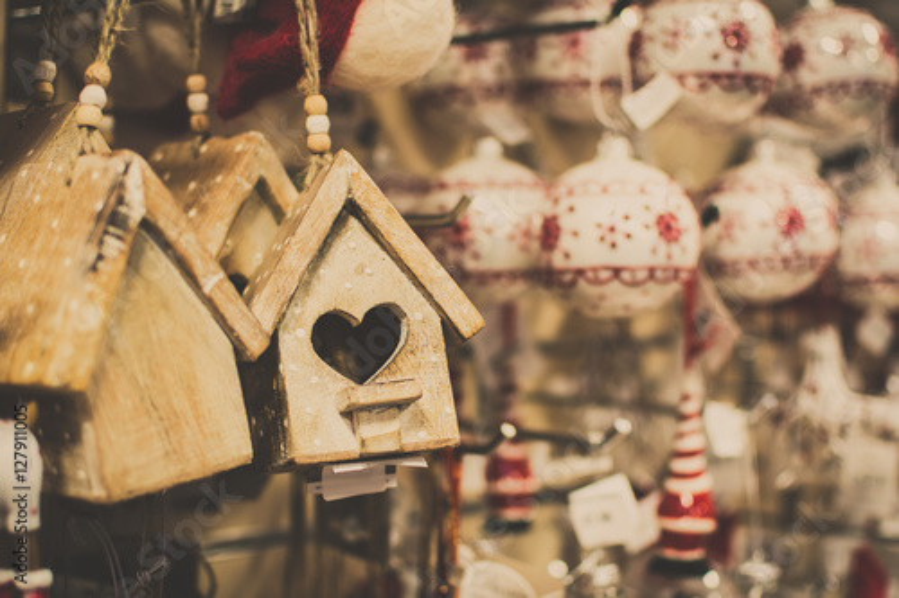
<question>Let me know the depth of the hanging price tag at x=605, y=512.</question>
<answer>about 61.9 cm</answer>
<question>farther from camera: the white ceramic bauble at x=619, y=236 or the white paper tag at x=360, y=478?</question>
<answer>the white ceramic bauble</answer>
<question>For this image, determine the depth of the blurred ornament at x=687, y=482.</question>
<answer>about 66.1 cm</answer>
<question>need distance the blurred ornament at x=687, y=482 to the white ceramic bauble at x=619, y=236</question>
<answer>about 14.9 cm</answer>
<question>does the spot at x=572, y=193 exceed 40 cm in distance from the camera</question>
<answer>yes</answer>
<question>So how far away from us is the spot at x=727, y=230 in this picture?</question>
<answer>about 66.9 cm</answer>
<question>ok so the spot at x=619, y=36 and the spot at x=139, y=460, which one is further away from the camera in this shot</question>
<answer>the spot at x=619, y=36</answer>
<question>What's the 3D distance the hanging price tag at x=605, y=512 to the spot at x=619, y=36?</question>
<answer>about 22.9 cm</answer>
